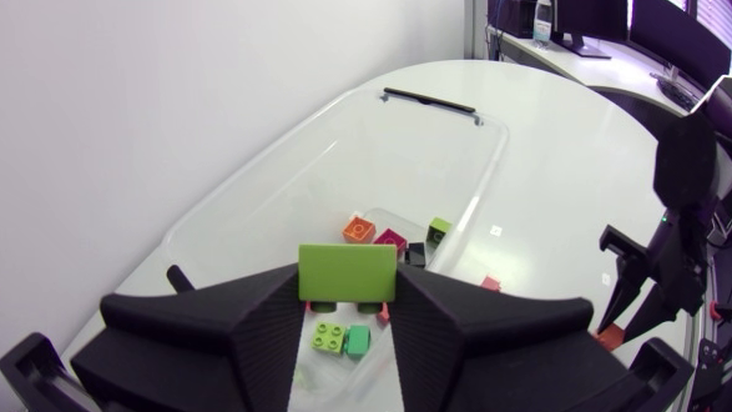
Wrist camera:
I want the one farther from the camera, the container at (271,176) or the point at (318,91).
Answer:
point at (318,91)
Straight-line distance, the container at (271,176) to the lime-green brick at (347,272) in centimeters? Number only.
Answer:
18.9
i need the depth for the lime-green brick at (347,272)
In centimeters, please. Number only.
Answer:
9.2
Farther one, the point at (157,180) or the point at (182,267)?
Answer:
point at (157,180)
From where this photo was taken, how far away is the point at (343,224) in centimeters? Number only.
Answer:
37.2
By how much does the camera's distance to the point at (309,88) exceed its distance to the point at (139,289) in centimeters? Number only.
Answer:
26.3
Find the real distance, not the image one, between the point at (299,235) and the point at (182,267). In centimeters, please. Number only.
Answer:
14.6
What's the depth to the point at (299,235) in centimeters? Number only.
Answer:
30.9
